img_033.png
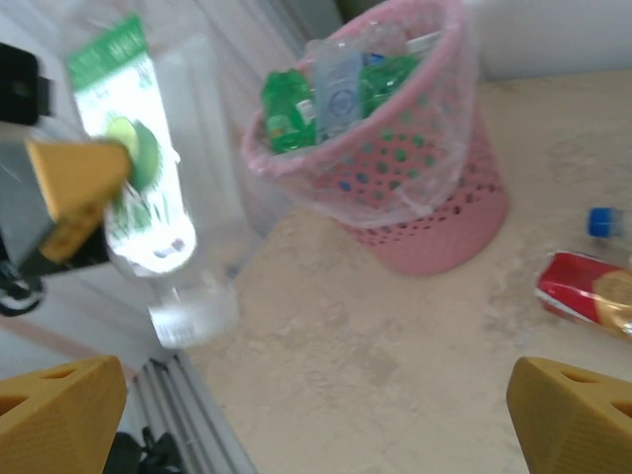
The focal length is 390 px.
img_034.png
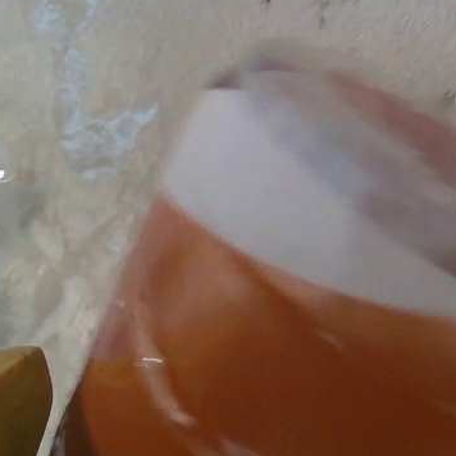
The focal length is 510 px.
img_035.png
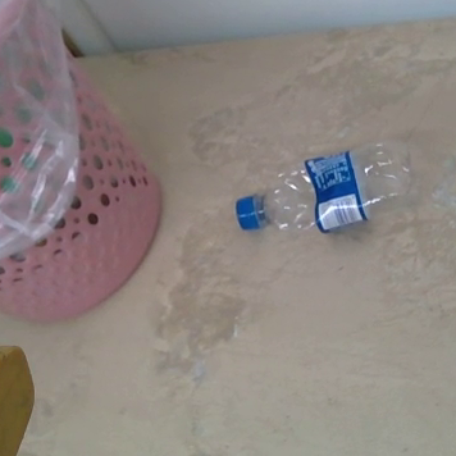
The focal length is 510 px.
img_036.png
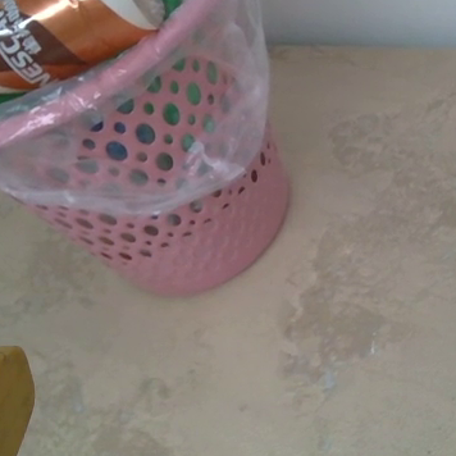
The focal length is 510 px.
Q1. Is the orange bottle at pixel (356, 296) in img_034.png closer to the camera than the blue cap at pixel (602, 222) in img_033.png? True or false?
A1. true

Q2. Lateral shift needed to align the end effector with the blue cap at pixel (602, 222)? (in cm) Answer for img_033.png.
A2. right: 28.1 centimetres

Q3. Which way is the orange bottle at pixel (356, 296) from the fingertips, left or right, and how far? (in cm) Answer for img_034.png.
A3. right: 1.2 centimetres

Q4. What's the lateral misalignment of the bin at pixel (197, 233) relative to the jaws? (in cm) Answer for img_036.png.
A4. left: 6.5 centimetres

